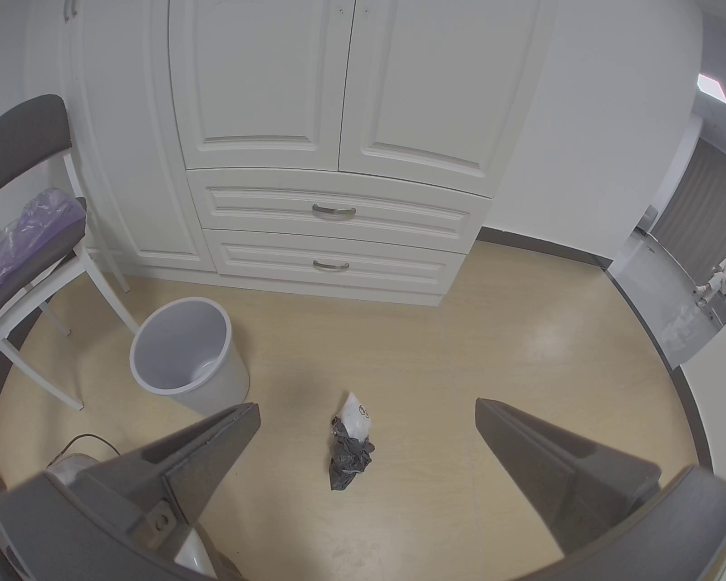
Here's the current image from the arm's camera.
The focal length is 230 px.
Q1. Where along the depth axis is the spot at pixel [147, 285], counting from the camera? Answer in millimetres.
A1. 745

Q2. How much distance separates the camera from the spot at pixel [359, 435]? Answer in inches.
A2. 18.8

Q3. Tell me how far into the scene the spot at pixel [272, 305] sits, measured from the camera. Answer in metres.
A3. 0.777

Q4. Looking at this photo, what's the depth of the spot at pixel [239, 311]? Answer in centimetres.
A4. 74.2

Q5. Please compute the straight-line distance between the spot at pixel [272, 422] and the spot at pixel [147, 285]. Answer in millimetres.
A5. 771

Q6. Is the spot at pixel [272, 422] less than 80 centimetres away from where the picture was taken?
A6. Yes

